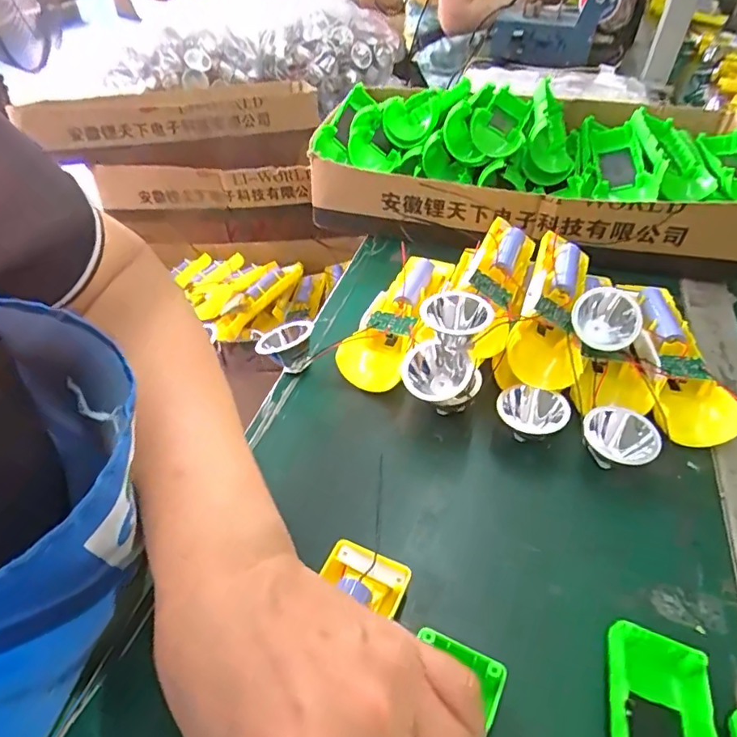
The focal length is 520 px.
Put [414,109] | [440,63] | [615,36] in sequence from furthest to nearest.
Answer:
[440,63]
[615,36]
[414,109]

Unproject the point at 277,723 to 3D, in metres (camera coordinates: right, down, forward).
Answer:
(-0.026, 0.103, 0.150)

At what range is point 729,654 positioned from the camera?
24.9 cm

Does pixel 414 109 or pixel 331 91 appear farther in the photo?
pixel 331 91

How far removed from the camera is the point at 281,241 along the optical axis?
81.7cm

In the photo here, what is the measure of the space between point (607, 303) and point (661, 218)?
141 millimetres

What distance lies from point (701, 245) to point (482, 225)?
18.8 centimetres

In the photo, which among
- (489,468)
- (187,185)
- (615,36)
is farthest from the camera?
(615,36)

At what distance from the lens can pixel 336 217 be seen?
541mm

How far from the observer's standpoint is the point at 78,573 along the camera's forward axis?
0.611 ft

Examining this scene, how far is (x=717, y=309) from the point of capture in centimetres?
44.3

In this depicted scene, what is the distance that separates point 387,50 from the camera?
3.761 feet

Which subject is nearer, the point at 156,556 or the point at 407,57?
the point at 156,556

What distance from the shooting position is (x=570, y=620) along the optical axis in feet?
0.87

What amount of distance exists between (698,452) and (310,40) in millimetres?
1072

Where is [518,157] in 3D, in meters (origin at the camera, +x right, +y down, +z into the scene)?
(0.146, -0.205, 0.512)

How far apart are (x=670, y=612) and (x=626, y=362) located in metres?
0.17

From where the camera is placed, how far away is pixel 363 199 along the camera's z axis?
0.51 meters

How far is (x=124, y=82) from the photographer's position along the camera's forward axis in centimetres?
99.9

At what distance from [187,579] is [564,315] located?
0.953 ft

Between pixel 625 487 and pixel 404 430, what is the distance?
14.2 cm

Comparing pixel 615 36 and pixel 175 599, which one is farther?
pixel 615 36

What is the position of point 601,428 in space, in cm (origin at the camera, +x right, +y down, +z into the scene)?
(14.5, 3.7, 32.4)
